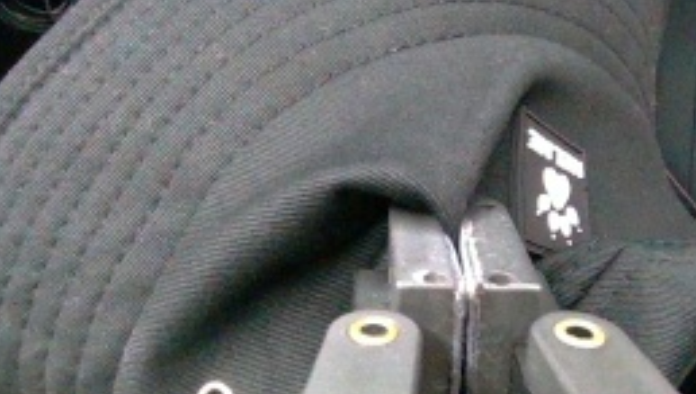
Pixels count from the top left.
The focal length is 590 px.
**Guess how far the point at (683, 171) is from the lens. (Unit: metres) Round it.**
1.4 meters

**is the point at (376, 354) behind the point at (686, 152) depth-wise
Yes or no?**
No

**Checking: how far is the point at (678, 165) from my camera right now? (Unit: metres) Round it.**
1.4 meters

